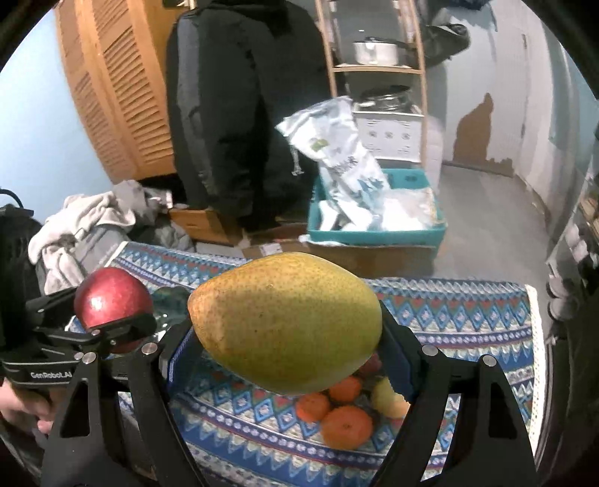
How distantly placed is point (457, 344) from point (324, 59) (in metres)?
0.875

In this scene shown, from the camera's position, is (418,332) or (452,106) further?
(452,106)

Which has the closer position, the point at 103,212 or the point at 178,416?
the point at 178,416

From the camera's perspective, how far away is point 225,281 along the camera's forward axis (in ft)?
0.294

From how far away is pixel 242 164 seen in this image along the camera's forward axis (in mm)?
619

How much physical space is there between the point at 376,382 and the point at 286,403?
13.7cm

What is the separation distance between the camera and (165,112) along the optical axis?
24.89 inches

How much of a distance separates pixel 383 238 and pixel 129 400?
0.654 m

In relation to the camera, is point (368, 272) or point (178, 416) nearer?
point (178, 416)

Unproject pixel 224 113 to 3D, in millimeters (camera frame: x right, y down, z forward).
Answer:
(-168, -329, 509)

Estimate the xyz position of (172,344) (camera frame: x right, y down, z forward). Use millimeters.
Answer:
(-45, 39, 74)

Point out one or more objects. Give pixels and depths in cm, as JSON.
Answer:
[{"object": "pear", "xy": [286, 322], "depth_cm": 7.9}, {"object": "counter", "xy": [468, 318], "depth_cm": 29.6}]

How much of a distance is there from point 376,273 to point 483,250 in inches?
25.91

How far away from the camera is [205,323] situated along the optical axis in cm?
8.2

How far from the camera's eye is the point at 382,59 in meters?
0.500

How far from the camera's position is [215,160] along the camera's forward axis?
0.583 metres

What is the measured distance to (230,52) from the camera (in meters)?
0.436

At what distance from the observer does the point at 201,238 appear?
109.9 centimetres
